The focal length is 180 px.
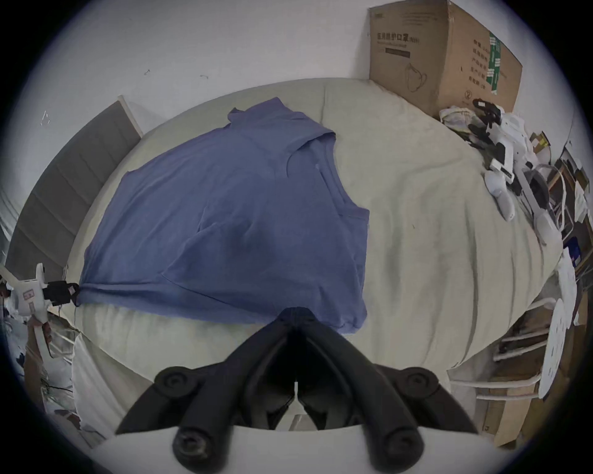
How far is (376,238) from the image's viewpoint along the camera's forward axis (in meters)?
0.18

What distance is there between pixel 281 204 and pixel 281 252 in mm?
69

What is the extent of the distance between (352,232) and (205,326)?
191 mm

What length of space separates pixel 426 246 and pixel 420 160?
0.19 meters

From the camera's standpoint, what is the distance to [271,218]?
0.21m

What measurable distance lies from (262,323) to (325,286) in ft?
0.22

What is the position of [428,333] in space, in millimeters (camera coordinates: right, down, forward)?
(133, 96, 125)

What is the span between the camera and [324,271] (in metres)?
0.17

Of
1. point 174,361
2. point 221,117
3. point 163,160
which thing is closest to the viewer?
point 174,361

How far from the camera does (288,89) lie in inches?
22.26

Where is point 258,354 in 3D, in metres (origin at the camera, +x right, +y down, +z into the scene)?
(-0.016, 0.050, 0.063)

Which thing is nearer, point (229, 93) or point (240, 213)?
point (240, 213)

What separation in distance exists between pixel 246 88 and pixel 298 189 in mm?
958

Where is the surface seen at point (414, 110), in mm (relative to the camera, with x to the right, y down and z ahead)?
(399, -428, 395)

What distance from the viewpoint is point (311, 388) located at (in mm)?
73

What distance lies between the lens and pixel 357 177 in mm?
237

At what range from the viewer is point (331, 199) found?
0.22m

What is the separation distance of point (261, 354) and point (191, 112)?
42.44 inches

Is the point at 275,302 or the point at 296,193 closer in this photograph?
the point at 275,302

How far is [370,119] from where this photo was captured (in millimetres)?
341

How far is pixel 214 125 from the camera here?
43.4 cm

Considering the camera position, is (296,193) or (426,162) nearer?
(296,193)

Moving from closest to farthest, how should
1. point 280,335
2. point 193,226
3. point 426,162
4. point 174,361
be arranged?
point 280,335 < point 174,361 < point 193,226 < point 426,162
